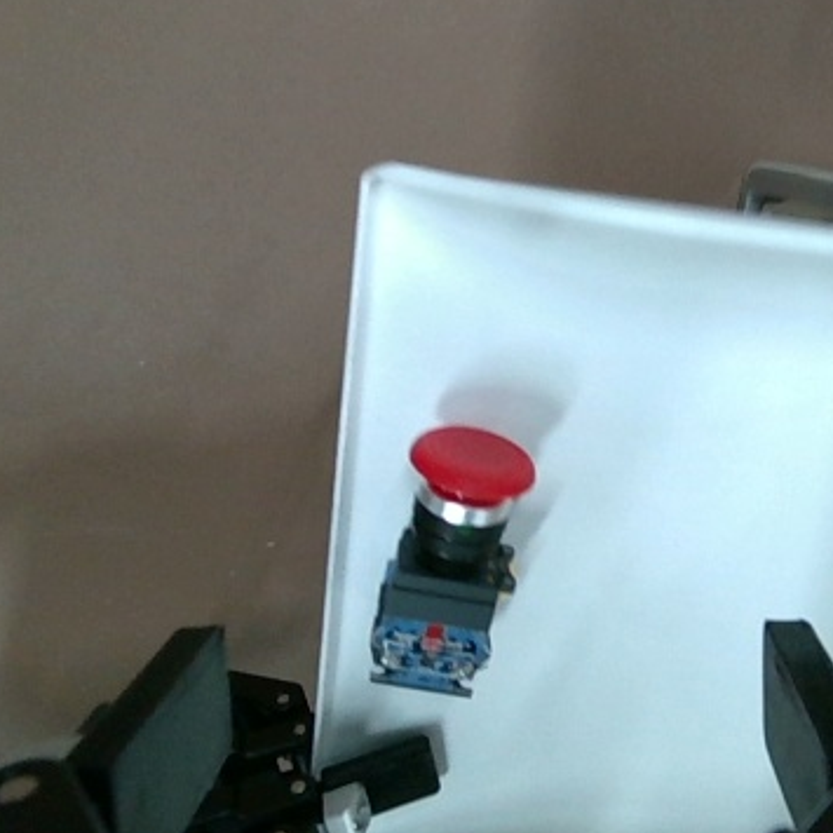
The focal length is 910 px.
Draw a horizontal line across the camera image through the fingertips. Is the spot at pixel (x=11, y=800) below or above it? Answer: Below.
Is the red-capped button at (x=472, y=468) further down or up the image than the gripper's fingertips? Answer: Up.
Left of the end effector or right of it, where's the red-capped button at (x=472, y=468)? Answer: left
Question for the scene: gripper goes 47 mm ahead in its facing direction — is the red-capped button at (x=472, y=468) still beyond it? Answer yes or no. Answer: Yes.
